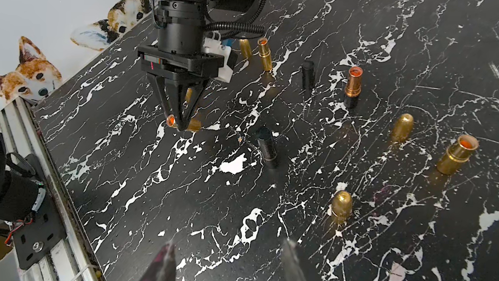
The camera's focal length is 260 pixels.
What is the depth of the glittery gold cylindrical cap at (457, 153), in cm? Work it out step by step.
Real span ≈ 5.4 cm
Edge pixels: (440, 171), (474, 137)
Span in the image = √((474 − 440)² + (171 − 137)²) = 48 px
Distance = focal length × real span / span in the image = 260 × 5.4 / 48 = 29.2 cm
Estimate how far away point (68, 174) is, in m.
0.458
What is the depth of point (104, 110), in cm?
52.0
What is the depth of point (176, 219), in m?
0.358
